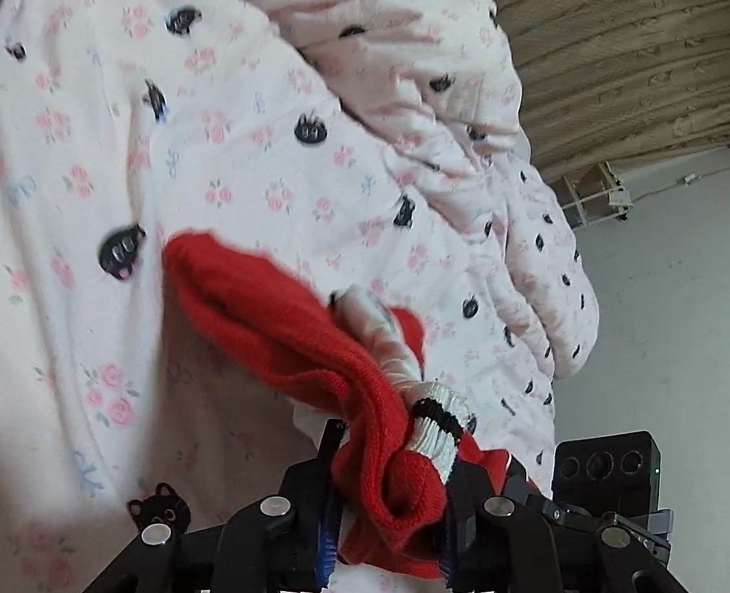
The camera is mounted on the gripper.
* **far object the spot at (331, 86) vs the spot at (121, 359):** spot at (331, 86)
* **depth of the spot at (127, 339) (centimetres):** 15.5
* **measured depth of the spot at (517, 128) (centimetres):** 47.0
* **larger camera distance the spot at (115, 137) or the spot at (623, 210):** spot at (623, 210)
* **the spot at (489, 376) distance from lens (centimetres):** 51.8
